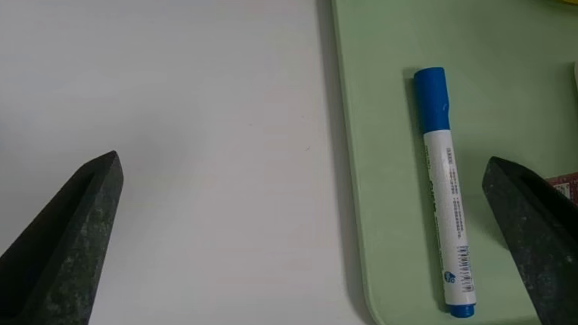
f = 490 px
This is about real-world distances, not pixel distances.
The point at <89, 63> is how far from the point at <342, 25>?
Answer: About 15.0 centimeters.
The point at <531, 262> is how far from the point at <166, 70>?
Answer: About 22.2 centimeters.
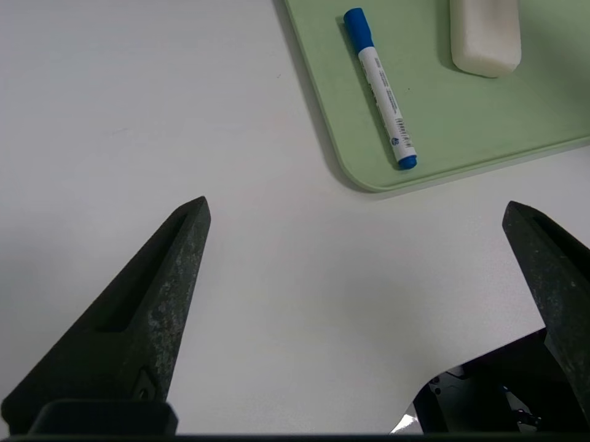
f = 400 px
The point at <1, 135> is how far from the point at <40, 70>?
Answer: About 5.4 centimeters.
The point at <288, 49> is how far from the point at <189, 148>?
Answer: About 12.0 centimeters.
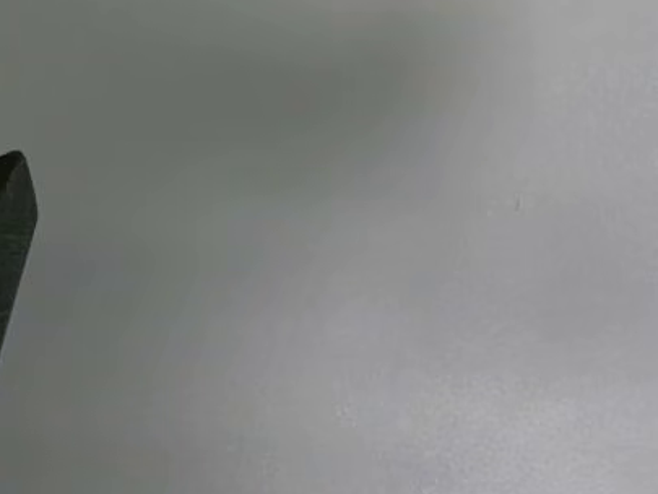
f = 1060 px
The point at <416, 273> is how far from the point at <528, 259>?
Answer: About 2.7 centimeters.
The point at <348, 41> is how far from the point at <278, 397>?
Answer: About 8.6 centimeters.
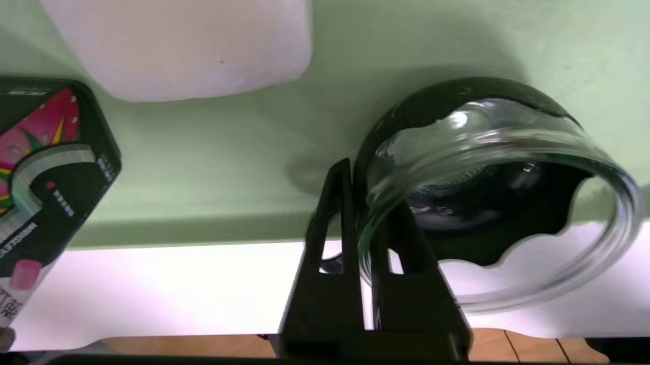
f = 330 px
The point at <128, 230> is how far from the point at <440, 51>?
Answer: About 16.2 centimeters.
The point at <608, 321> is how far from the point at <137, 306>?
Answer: About 34.1 centimeters.
